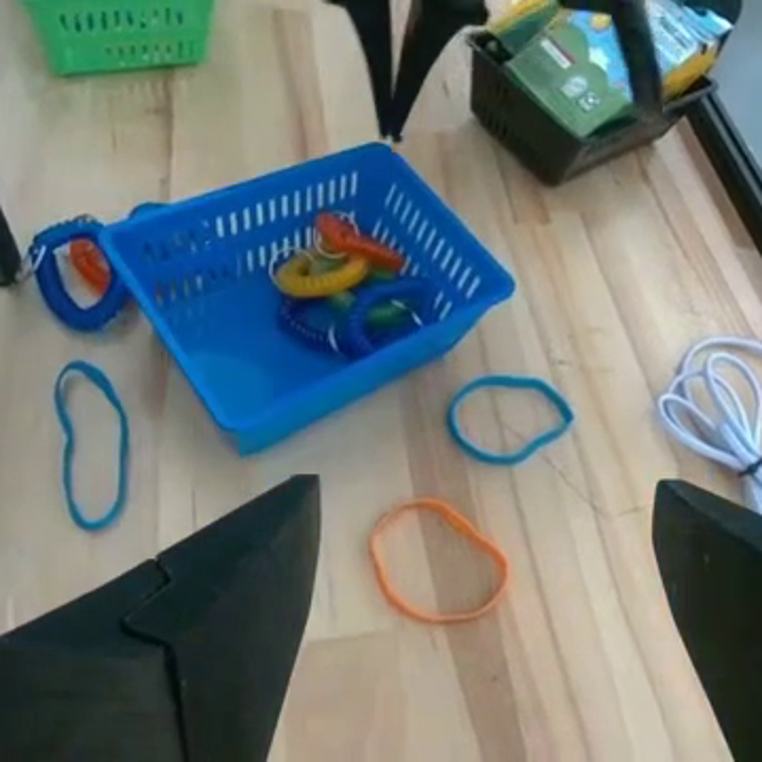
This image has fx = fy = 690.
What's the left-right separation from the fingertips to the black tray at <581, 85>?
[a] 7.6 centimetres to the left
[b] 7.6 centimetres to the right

[b] 7.6 centimetres to the right

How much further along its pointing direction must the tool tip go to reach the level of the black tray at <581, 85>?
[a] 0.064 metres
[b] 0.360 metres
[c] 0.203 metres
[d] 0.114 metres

[b] 0.360 metres

